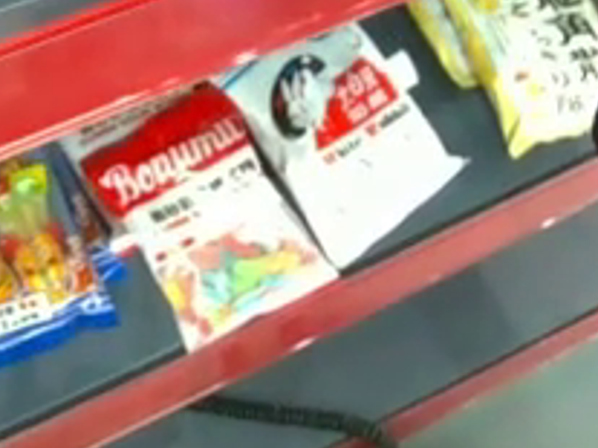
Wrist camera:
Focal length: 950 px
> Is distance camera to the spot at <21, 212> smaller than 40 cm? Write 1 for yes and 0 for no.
0
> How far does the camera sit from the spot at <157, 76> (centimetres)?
about 32.1 cm
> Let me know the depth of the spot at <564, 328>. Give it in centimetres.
about 117.6 cm
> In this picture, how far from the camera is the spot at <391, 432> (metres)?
about 1.113 m
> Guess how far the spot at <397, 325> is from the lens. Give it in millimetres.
about 1133 mm
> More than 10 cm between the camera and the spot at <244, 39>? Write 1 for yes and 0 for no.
1
